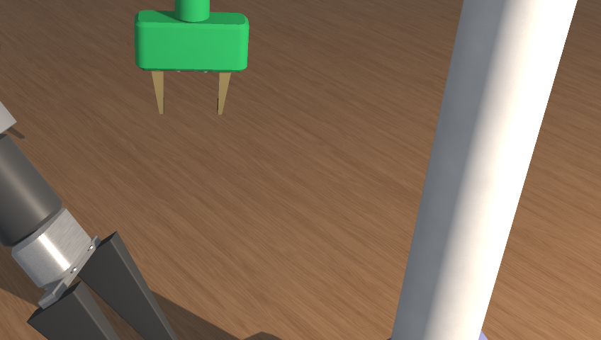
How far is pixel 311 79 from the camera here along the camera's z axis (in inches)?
71.45

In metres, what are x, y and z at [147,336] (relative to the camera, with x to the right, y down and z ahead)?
(-0.108, 0.117, 0.602)

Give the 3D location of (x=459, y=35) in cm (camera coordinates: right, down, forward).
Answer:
(12.2, -10.3, 65.2)

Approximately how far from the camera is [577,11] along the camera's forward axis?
2319 millimetres

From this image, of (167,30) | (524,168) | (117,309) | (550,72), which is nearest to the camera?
(117,309)

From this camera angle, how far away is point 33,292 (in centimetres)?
114.4

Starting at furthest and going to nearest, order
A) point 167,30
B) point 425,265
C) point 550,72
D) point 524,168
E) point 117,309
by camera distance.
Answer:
1. point 167,30
2. point 425,265
3. point 524,168
4. point 550,72
5. point 117,309

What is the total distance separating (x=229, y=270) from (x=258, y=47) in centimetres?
85.3

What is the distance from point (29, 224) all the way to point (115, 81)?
1.260 metres

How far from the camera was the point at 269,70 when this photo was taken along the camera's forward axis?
184.4 cm

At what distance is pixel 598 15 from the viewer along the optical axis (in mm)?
2298

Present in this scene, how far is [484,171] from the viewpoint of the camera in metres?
0.677

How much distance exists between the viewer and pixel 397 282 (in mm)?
1211

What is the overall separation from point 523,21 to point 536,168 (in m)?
0.965

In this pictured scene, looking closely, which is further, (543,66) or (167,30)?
(167,30)

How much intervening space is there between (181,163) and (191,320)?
0.418m

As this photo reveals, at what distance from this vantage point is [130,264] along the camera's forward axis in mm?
590

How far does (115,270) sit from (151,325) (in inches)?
1.85

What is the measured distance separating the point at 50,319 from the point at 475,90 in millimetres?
348

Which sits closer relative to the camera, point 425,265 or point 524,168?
point 524,168

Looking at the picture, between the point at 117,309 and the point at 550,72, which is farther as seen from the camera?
the point at 550,72

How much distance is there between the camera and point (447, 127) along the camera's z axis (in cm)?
68.2

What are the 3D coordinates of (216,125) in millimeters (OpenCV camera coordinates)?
(-158, -83, 1602)
